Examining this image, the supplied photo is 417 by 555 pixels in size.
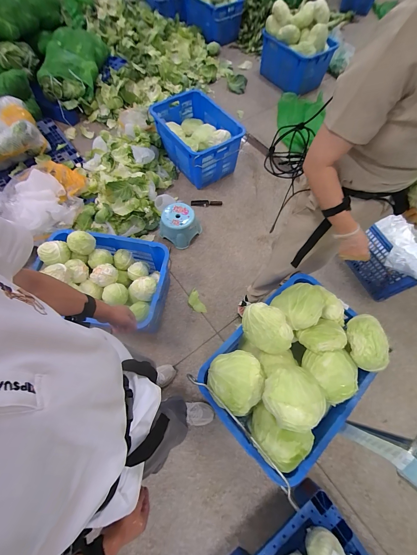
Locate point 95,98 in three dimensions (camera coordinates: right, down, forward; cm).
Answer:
(-107.2, -171.2, 220.2)

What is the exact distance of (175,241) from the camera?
5.127ft

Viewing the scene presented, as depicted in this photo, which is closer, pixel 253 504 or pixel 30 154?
pixel 253 504

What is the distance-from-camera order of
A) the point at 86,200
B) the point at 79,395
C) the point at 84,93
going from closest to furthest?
1. the point at 79,395
2. the point at 86,200
3. the point at 84,93

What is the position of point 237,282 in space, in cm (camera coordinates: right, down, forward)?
(19.2, 3.4, 153.7)

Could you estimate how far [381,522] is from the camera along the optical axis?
104.7cm

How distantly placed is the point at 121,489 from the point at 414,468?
67.7 cm

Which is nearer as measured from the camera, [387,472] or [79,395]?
[79,395]

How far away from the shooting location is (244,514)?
1046 mm

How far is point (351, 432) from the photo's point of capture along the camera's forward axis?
2.628 feet

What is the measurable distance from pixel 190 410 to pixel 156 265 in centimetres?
82.4

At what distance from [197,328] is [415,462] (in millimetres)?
1009

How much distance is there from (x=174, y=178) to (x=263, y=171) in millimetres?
724

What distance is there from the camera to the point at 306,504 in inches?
38.20

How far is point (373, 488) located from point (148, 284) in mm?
1474

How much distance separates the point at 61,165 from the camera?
1.646m

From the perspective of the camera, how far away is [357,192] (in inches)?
25.93

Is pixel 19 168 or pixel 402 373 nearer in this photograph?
pixel 402 373

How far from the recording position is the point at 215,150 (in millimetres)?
1577

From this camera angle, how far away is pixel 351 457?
1.163 meters

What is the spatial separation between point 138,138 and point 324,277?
1.788 m

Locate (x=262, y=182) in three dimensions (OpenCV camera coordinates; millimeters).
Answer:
(441, -779, 1888)

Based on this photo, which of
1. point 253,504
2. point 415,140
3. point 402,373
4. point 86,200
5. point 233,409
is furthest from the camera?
point 86,200
